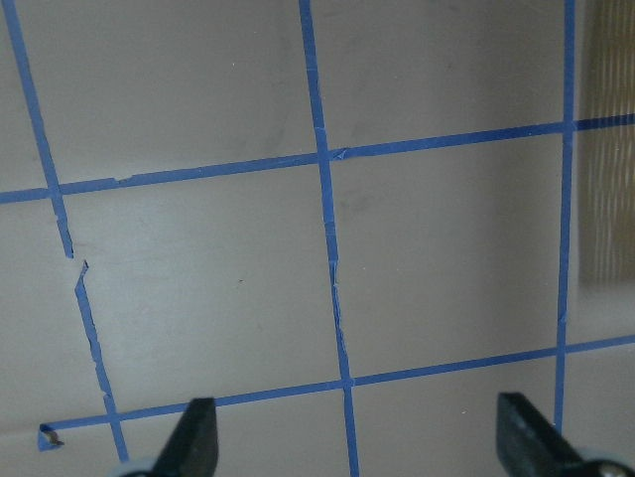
The point at x=66, y=339 appears at a camera distance of 45.2 cm.
The distance from the camera to the point at x=350, y=348 is 48.2 cm.
The point at x=111, y=426 is at a depth of 48.1 cm.
The range from the camera to the point at x=243, y=250 is 44.4 cm.
The point at x=462, y=98 is at a depth of 42.6 cm.
The photo places the point at x=2, y=437 at a depth of 47.3 cm.
The distance from the camera to the point at x=78, y=374 comes out to 46.2 cm.
From the point at x=350, y=348 to the point at x=78, y=374 it is 27.6 cm.
